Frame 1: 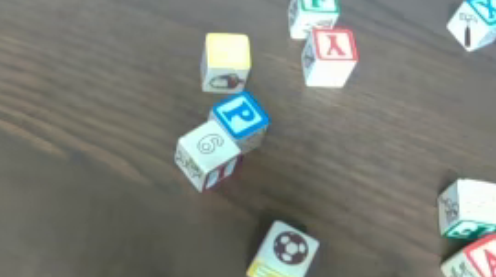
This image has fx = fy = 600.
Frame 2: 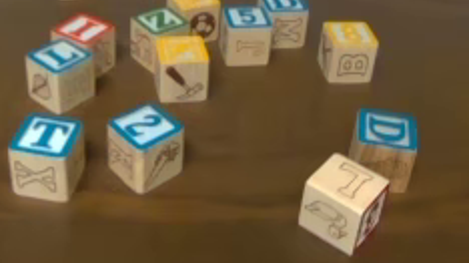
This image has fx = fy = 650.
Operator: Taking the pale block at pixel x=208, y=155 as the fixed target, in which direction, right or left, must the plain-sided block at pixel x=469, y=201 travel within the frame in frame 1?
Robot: left
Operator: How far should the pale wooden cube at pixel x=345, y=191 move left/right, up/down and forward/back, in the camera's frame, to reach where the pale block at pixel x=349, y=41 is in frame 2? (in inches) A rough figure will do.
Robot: right by 1, then up by 3, then forward by 5
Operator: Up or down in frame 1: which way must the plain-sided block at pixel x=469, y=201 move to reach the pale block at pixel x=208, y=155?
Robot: up
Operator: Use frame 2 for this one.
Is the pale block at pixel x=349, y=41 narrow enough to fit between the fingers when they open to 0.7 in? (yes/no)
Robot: No
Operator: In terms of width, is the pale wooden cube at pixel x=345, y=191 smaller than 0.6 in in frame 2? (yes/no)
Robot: No
